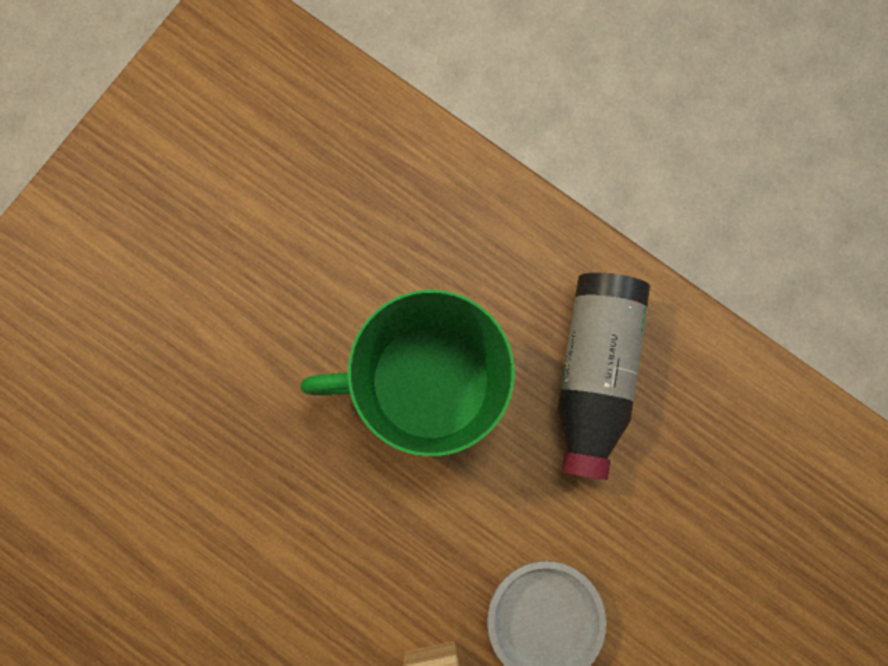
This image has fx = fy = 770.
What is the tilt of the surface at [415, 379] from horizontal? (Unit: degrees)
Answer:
0
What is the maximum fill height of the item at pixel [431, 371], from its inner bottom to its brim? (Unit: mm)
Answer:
91
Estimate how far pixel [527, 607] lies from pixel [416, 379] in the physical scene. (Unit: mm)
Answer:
167
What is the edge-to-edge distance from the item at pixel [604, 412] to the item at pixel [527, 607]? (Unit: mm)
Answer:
58
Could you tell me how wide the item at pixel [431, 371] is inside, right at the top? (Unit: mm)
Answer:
91
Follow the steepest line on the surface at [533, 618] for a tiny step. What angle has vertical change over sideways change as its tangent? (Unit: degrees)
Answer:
0
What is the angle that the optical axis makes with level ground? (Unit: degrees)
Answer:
83
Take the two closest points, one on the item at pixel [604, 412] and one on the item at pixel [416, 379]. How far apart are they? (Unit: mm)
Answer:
41
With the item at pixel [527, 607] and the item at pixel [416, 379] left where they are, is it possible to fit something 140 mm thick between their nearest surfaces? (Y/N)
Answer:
N
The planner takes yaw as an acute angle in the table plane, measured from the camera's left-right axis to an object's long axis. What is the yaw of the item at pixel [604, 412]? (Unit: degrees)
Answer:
80
